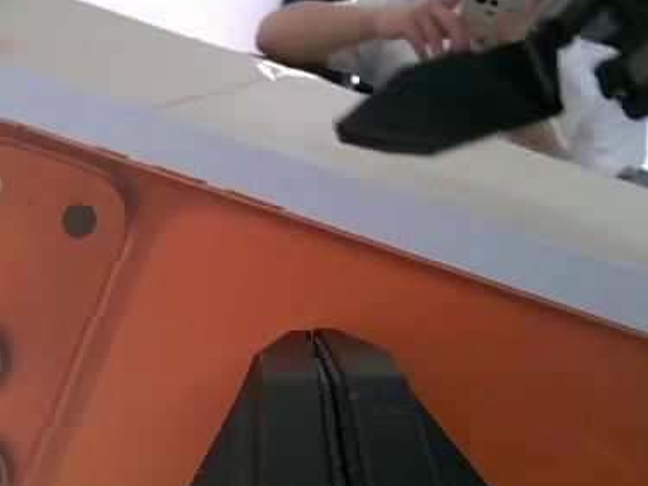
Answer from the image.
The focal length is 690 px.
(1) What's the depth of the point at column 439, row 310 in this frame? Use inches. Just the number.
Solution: 4.4
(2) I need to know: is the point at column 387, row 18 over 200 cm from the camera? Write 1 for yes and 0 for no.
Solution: 0
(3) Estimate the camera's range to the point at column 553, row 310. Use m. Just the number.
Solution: 0.110
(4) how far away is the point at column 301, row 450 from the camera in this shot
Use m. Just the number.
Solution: 0.065
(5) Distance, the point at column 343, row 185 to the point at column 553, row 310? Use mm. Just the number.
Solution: 39
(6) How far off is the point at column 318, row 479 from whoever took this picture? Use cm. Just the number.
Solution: 6.3
